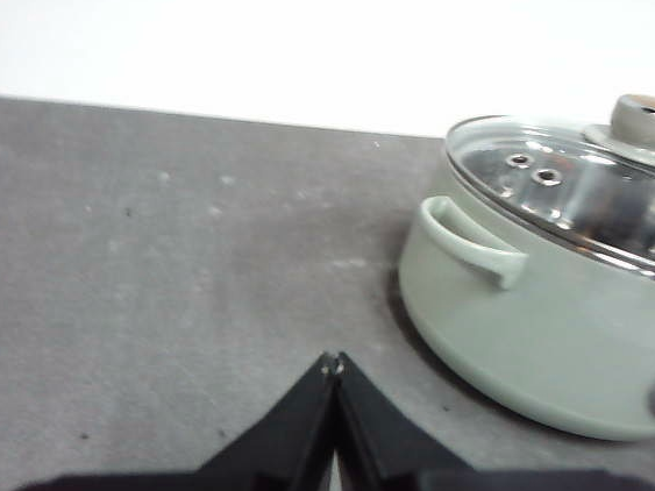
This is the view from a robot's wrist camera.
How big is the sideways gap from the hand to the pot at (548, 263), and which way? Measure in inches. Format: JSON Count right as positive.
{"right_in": 4.5}
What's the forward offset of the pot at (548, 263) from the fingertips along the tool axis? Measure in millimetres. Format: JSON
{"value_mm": 151}
